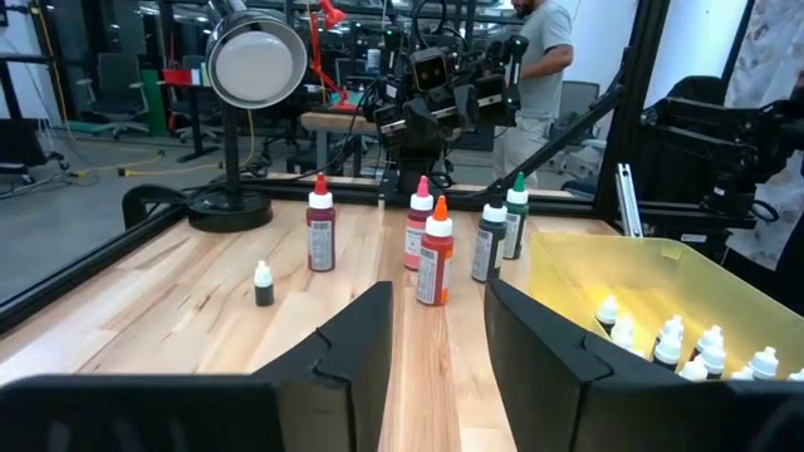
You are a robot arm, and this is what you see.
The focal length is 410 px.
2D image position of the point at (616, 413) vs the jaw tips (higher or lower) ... Lower.
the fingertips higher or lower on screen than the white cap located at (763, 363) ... Higher.
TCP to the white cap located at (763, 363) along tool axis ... 14 centimeters.
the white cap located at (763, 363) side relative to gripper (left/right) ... Right.
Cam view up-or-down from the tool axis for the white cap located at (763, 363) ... Down.
